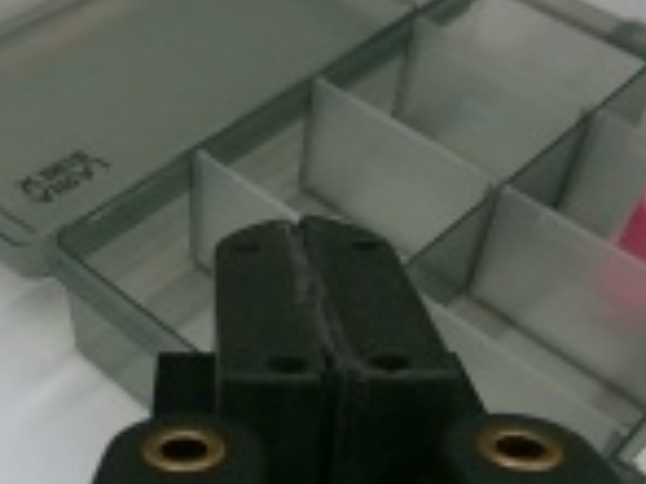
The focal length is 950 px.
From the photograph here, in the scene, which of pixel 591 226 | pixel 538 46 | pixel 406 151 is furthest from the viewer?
pixel 538 46

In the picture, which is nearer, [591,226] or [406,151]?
[406,151]

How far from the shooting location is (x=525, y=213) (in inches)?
9.85

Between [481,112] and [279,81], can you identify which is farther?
[279,81]

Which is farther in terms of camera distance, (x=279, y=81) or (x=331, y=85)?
(x=279, y=81)

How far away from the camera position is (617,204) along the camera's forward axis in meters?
0.286

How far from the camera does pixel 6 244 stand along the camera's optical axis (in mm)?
251

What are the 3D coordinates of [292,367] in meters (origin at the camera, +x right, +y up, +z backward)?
(-0.003, -0.011, -0.086)

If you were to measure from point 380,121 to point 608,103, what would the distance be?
6.8 centimetres

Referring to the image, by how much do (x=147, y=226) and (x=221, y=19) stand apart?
0.141 m

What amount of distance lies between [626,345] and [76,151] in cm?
16.7

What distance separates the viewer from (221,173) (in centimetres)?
24.5

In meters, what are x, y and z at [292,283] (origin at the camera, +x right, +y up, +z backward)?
(-0.003, -0.005, -0.101)

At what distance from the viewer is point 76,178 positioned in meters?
0.282

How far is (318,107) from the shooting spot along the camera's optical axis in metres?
0.279

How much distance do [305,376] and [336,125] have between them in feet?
0.655

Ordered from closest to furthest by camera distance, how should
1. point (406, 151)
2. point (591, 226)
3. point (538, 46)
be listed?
point (406, 151), point (591, 226), point (538, 46)

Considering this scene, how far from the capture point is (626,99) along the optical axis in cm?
29.6

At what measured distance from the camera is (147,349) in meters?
0.212

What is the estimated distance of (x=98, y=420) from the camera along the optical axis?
236 mm

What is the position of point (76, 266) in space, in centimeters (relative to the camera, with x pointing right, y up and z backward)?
(-5.8, -0.6, -21.9)

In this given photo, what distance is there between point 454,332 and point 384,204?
7.0cm

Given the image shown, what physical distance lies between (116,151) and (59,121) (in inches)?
0.94
